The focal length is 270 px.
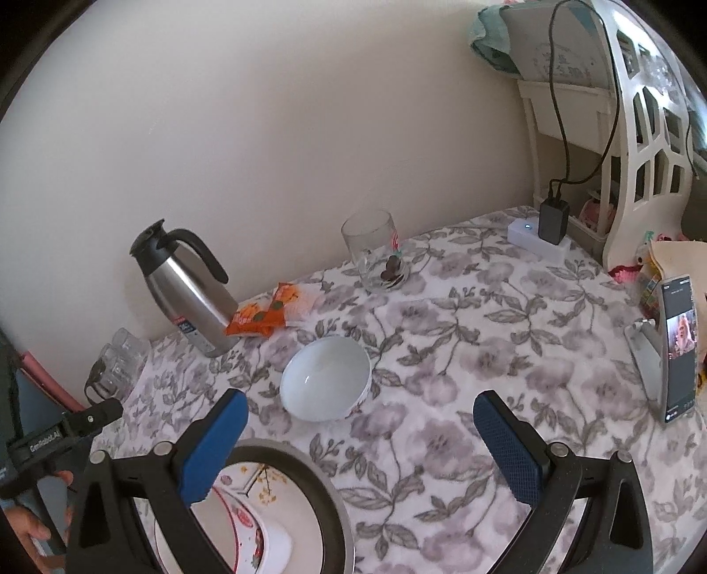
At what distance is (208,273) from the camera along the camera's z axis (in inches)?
17.34

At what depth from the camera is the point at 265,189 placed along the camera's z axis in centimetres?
46.4

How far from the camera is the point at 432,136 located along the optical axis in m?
0.43

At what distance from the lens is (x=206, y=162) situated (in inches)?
15.95

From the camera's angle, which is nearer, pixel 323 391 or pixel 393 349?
pixel 323 391

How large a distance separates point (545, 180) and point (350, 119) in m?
0.45

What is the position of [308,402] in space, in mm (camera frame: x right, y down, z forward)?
(-62, 112, 316)

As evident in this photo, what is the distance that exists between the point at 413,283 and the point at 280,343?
24.4 centimetres

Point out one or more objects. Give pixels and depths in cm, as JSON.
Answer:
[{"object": "white bowl", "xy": [325, 378], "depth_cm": 33.3}, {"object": "worktop", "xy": [464, 353], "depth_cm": 31.7}]

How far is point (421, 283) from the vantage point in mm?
427

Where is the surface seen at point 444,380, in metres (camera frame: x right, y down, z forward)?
(0.102, 0.082, 0.304)

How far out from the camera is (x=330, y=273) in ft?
1.75

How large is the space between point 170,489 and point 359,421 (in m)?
0.28

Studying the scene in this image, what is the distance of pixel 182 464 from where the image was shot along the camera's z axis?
57 mm

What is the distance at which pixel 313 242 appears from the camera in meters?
0.55

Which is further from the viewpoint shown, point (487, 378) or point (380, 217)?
point (380, 217)

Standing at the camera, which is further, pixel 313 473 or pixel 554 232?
pixel 554 232

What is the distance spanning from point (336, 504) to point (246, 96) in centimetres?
59.7
